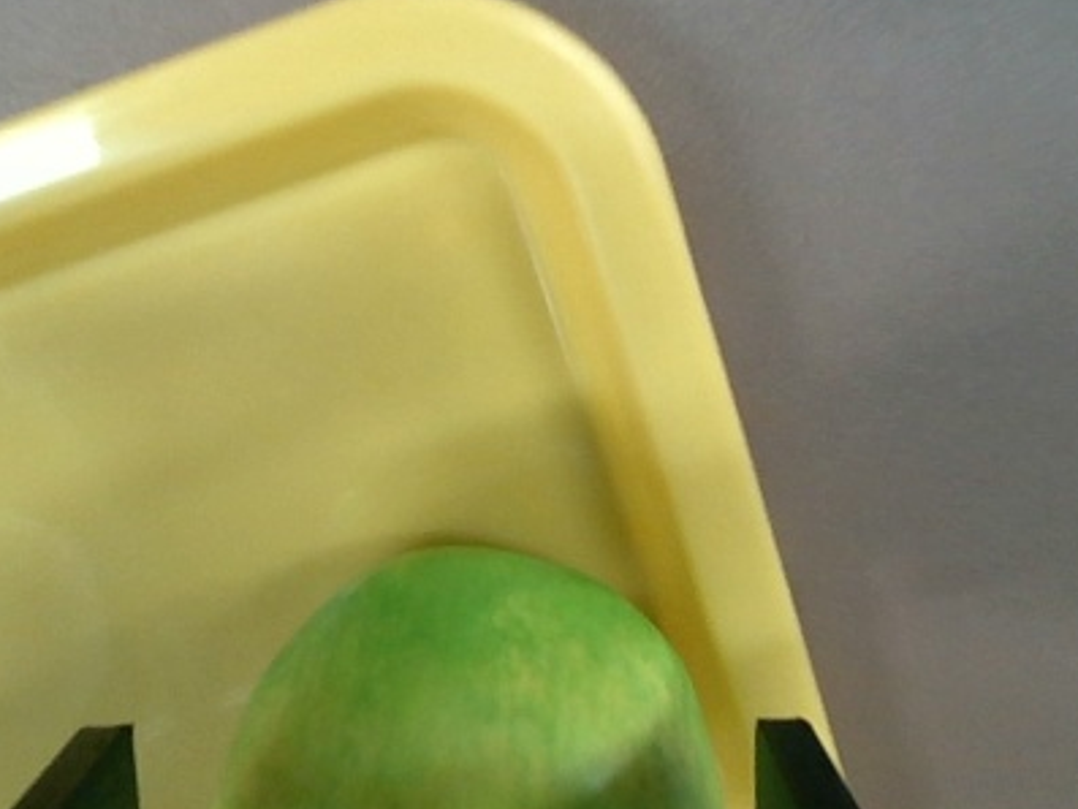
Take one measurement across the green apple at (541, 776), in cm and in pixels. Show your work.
Physical size: about 7.4 cm
Edges: (224, 776), (718, 776)
Apparent size = 718 - 224 = 494 px
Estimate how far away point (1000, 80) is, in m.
0.176
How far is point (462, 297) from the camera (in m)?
0.184
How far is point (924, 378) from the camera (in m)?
0.191
